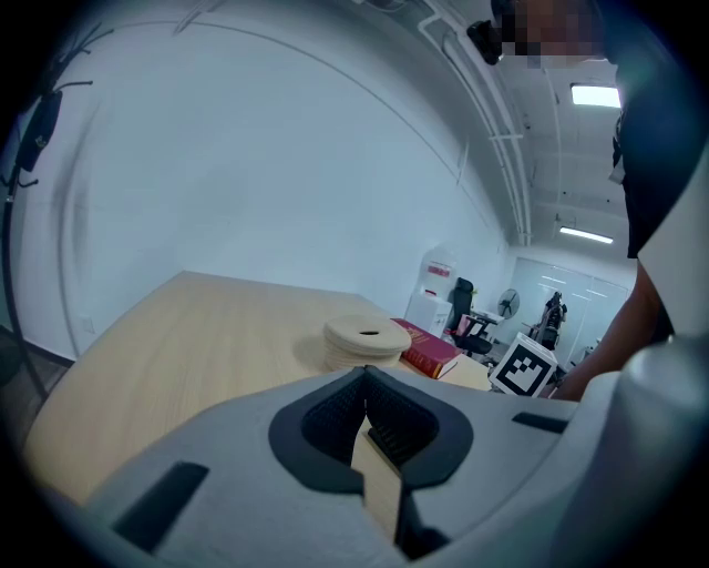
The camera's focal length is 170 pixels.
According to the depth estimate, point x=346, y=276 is 106.3 centimetres from the camera.
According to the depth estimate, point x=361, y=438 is 18.6 centimetres from the camera.
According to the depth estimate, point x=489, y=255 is 257.4 centimetres from the camera.
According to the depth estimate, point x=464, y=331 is 178.8 centimetres from the camera.
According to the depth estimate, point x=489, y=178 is 197.5 centimetres from the camera.
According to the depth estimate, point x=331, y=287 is 102.3 centimetres from the camera.
